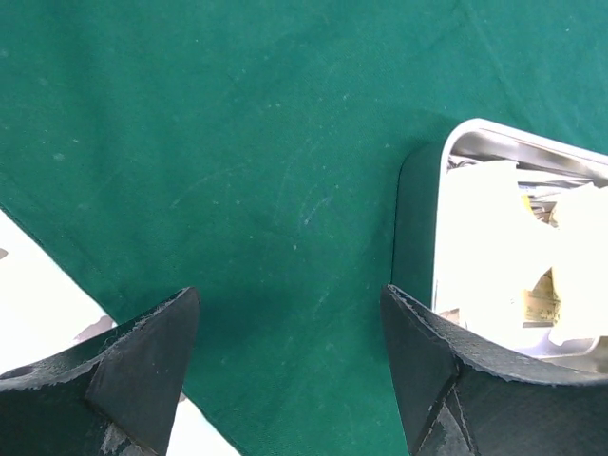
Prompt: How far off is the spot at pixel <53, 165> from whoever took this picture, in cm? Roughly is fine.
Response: 15 cm.

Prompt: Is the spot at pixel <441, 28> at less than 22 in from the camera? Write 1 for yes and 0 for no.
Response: 1

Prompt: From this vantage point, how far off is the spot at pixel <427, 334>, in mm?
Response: 94 mm.

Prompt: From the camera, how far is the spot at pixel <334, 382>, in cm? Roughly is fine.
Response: 21 cm.

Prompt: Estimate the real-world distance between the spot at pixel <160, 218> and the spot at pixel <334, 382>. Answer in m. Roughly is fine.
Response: 0.13 m.

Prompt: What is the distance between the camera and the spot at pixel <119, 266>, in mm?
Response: 164 mm.

